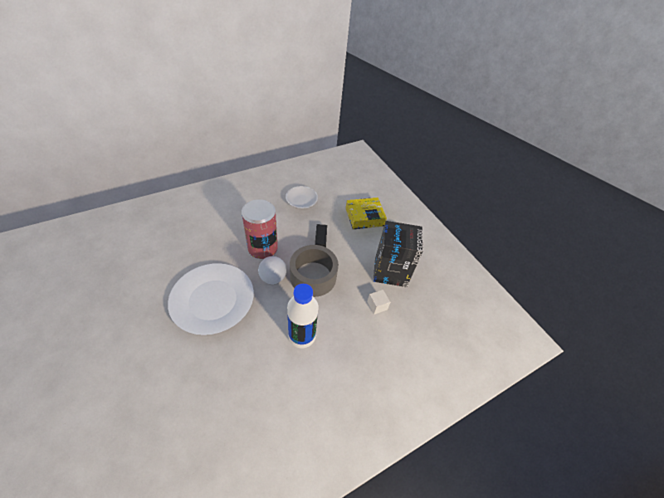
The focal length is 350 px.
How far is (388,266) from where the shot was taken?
706mm

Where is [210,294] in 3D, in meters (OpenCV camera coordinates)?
(-0.242, 0.090, 0.702)

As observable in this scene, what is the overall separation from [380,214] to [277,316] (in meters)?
0.35

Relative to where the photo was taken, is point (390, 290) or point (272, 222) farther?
point (390, 290)

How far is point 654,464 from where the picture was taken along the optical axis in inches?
52.82

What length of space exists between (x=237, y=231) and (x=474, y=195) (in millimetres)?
1843

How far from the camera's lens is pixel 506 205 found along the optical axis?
7.253 ft

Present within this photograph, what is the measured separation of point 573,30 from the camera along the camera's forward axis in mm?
2151

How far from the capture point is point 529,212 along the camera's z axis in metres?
2.19

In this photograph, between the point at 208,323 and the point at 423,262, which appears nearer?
the point at 208,323

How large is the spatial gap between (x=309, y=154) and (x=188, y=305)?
549 mm

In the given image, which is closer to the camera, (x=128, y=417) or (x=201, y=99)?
(x=128, y=417)

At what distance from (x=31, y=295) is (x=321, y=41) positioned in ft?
2.97

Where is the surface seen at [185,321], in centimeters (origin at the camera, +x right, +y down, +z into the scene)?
(-27.1, 13.4, 65.3)

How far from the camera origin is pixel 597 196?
7.672ft

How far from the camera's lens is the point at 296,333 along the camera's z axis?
60.6cm

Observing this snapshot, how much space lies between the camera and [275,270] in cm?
69.5
